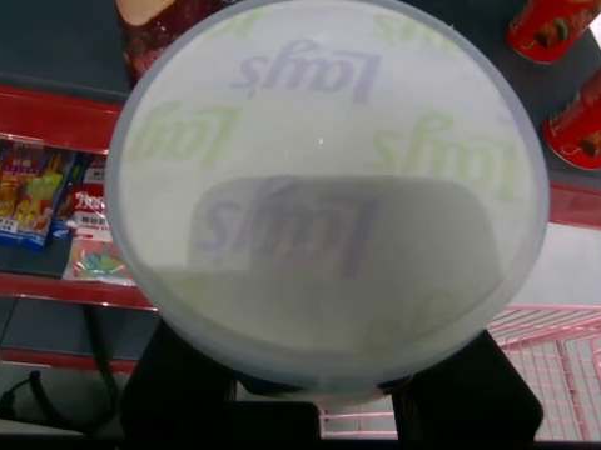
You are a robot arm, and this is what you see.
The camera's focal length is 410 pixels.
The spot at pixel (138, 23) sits 24cm from the camera.
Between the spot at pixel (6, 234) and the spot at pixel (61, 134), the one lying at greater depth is the spot at pixel (6, 234).
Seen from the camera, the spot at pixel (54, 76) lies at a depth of 30cm.
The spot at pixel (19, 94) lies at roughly 29cm from the camera.
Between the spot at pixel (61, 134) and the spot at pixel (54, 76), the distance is 4cm.
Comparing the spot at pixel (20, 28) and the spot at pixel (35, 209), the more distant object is the spot at pixel (35, 209).
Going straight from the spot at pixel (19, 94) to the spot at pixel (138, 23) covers 12cm.
